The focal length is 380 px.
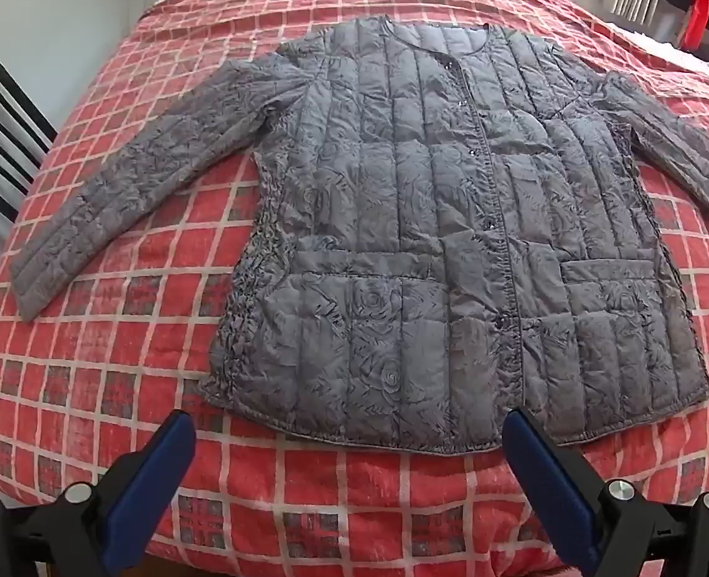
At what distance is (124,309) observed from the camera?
0.331 metres

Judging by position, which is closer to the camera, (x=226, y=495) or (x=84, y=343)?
(x=226, y=495)

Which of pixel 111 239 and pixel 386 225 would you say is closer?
pixel 386 225

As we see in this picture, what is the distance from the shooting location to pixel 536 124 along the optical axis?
373mm

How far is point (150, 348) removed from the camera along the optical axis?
12.31 inches

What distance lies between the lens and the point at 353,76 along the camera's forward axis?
1.401 ft

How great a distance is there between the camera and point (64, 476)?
262 millimetres

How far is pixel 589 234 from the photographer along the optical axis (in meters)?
0.311

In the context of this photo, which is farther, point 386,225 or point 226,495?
point 386,225

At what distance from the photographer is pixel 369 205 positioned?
33.2 centimetres

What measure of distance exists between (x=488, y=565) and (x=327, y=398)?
18.3cm

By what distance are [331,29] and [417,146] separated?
0.947ft

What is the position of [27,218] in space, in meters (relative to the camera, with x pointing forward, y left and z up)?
(0.408, 0.489, 0.110)

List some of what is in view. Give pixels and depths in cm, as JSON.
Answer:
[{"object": "grey quilted jacket", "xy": [449, 227], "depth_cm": 31.8}, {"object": "bed", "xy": [112, 351], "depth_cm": 31.4}]

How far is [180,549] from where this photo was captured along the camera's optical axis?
238mm

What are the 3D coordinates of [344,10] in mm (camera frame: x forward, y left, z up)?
(529, 14, 476)

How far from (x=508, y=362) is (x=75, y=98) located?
1.522 meters

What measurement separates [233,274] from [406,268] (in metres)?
0.143
